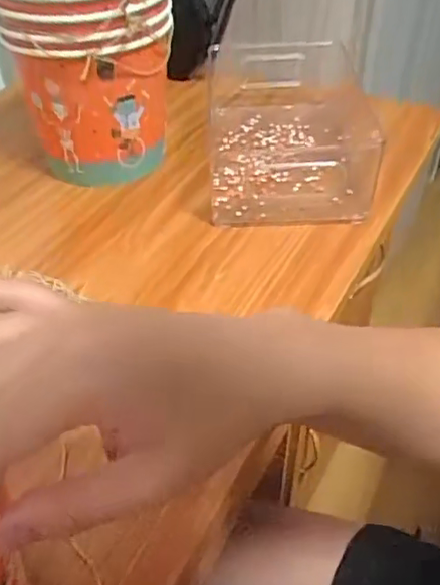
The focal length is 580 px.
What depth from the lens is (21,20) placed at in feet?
1.691

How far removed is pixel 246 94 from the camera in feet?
2.393

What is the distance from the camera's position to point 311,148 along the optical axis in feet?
2.171

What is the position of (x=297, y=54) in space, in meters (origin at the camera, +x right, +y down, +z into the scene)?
(0.086, -0.264, 0.702)

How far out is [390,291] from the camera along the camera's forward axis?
5.345 feet

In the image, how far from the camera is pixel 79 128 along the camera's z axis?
570 mm

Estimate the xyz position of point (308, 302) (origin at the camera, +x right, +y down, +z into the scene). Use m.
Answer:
(0.072, 0.010, 0.485)

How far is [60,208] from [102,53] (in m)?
0.147

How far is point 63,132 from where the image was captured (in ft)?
1.902

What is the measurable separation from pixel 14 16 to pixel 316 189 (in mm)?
310

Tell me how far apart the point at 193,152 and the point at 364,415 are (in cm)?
46.2

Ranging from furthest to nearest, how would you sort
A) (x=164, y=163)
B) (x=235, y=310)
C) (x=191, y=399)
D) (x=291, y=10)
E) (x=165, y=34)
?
(x=291, y=10) → (x=164, y=163) → (x=165, y=34) → (x=235, y=310) → (x=191, y=399)

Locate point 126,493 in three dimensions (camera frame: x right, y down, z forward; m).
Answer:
(-0.033, 0.071, 0.195)

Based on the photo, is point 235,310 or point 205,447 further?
point 235,310

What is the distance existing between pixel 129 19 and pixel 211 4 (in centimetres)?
35.6

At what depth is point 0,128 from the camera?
0.698 m

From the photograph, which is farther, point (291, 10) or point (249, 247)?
point (291, 10)

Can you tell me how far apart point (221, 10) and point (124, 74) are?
369mm

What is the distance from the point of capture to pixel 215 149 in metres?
0.660

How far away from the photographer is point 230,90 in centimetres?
76.8

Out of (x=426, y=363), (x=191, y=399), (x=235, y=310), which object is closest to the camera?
(x=191, y=399)

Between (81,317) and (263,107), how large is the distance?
23.76 inches
